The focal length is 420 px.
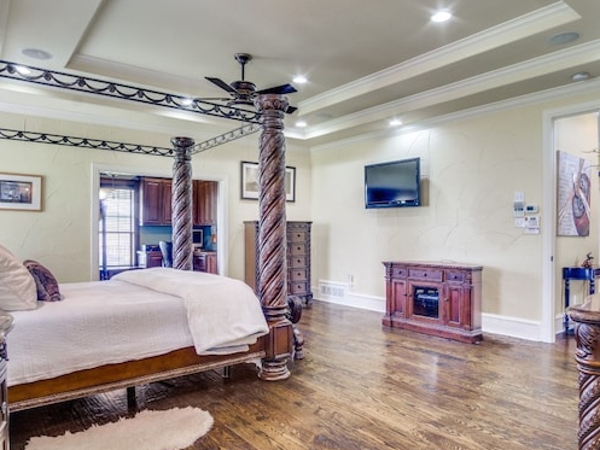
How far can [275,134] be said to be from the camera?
351 cm

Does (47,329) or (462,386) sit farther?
(462,386)

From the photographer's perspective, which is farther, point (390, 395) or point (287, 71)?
point (287, 71)

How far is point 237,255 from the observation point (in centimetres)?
677

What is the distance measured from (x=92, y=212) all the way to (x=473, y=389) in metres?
4.90

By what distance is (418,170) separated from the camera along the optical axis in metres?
5.42

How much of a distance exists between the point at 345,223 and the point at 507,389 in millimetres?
4030

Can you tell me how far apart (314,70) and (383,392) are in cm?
326

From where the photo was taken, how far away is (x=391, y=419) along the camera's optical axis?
2629 mm

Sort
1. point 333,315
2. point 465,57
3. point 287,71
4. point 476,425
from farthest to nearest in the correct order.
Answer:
1. point 333,315
2. point 287,71
3. point 465,57
4. point 476,425

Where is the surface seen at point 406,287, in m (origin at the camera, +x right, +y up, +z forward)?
(1.31, -0.77, 5.11)

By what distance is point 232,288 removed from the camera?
329cm

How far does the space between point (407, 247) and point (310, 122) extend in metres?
2.33

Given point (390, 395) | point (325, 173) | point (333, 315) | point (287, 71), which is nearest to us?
point (390, 395)

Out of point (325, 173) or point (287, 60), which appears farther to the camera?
point (325, 173)

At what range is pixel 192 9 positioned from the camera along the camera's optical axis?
10.9ft

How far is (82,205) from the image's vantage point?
18.2 ft

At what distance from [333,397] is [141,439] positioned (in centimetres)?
127

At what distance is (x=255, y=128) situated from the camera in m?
4.01

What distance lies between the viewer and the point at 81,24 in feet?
11.2

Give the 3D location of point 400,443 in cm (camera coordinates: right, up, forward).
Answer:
(56, -123, 232)

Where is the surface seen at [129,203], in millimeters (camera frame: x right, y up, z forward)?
(-3638, 460, 9308)

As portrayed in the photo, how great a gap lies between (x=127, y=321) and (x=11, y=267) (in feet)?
2.44
